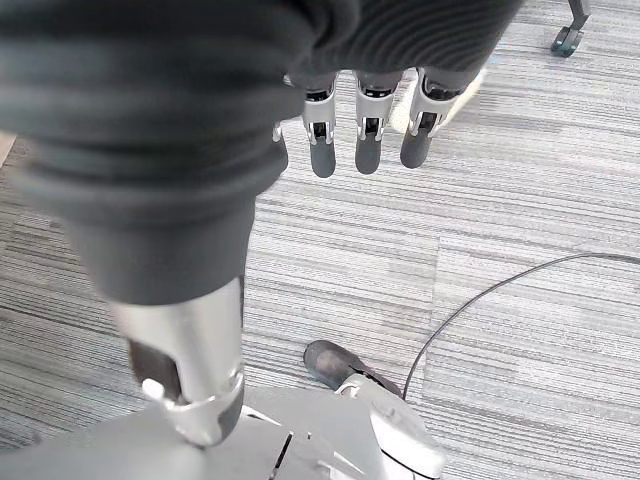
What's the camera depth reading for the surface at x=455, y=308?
52.5 centimeters
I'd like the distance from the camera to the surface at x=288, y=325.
53.4 centimeters
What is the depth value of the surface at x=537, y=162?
57.1 centimeters
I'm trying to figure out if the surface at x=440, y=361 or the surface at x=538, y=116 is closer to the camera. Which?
the surface at x=440, y=361
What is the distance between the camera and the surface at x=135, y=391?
54.8 centimeters
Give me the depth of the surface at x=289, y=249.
56.9 centimeters
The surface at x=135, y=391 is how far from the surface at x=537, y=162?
81.8 centimeters
